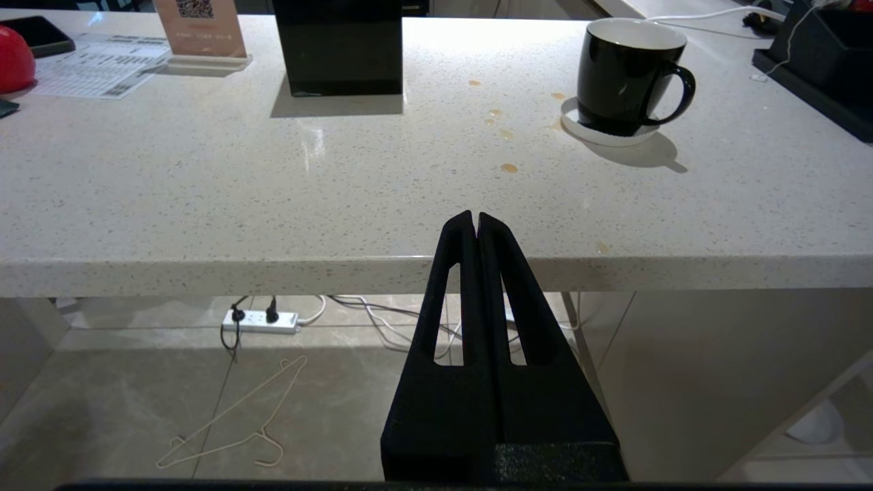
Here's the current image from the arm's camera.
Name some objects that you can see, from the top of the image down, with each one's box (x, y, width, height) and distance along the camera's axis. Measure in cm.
black box: [273, 0, 129, 97]; 49.5 cm
black smartphone: [0, 16, 75, 42]; 63.1 cm
black mug: [578, 18, 118, 118]; 41.6 cm
white paper sheet: [31, 33, 139, 67]; 58.7 cm
white coaster: [561, 98, 99, 49]; 50.8 cm
white power strip: [222, 310, 79, 25]; 129.9 cm

